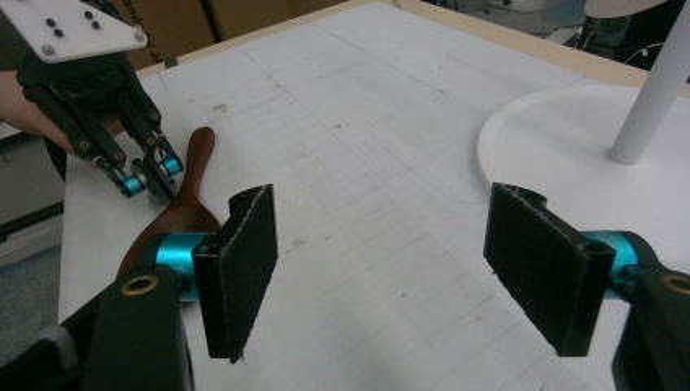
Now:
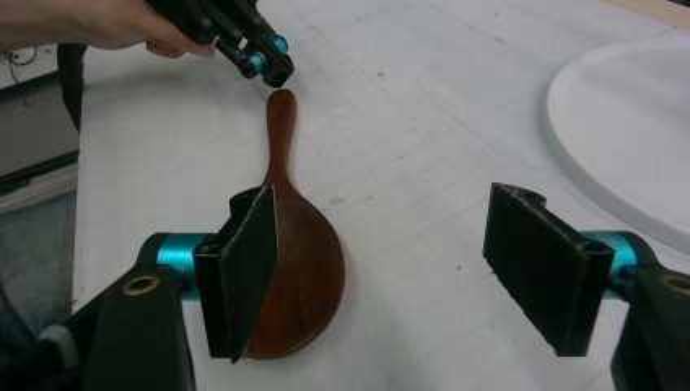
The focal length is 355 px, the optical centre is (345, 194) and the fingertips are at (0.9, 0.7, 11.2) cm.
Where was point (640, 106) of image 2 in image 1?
[555, 145]
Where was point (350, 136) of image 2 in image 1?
[311, 183]
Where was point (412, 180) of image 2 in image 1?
[364, 220]
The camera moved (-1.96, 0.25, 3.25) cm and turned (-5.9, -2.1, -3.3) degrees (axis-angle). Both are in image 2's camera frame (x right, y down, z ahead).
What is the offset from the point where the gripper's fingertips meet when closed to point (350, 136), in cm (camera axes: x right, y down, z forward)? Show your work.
Same point in image 1: (311, 183)
Lens distortion: small
Without the rotation = (311, 183) rotated by (5.9, 2.1, 3.3) degrees = (326, 145)
Shift in x = 326 − 350 = -24 px
Pixels from centre = 326 − 345 = -19 px
Depth = (focal length × move right − pixels from centre × move ahead) ÷ shift = (355 × (-1.96) − (-19) × 3.25) ÷ (-24) = (-695.8 − (-61.75)) ÷ (-24) = -634.05 ÷ (-24) = 26.4 cm
Right of the camera = (x − centre x) × depth ÷ focal length = (350 − 345) × 26.4 ÷ 355 = 0.4 cm
Down from the camera = (y − centre y) × depth ÷ focal length = (136 − 194) × 26.4 ÷ 355 = -4.3 cm
From the fingertips = (right, down, depth) − fingertips = (0.4, -4.3, 26.4) − (0.9, 0.7, 11.2) = (-0.5, -5.0, 15.2) cm
Between the fingers? no
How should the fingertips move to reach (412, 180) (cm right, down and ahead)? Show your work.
Same point in image 1: (364, 220)
Lens distortion: small
Without the rotation = (364, 220) rotated by (5.9, 2.1, 3.3) degrees = (377, 185)
Shift in x = 377 − 412 = -35 px
Pixels from centre = 377 − 345 = 32 px
Depth = (focal length × move right − pixels from centre × move ahead) ÷ shift = (355 × (-1.96) − 32 × 3.25) ÷ (-35) = (-695.8 − 104) ÷ (-35) = -799.8 ÷ (-35) = 22.9 cm
Right of the camera = (x − centre x) × depth ÷ focal length = (412 − 345) × 22.9 ÷ 355 = 4.3 cm
Down from the camera = (y − centre y) × depth ÷ focal length = (180 − 194) × 22.9 ÷ 355 = -0.9 cm
From the fingertips = (right, down, depth) − fingertips = (4.3, -0.9, 22.9) − (0.9, 0.7, 11.2) = (3.4, -1.6, 11.7) cm
Between the fingers? no
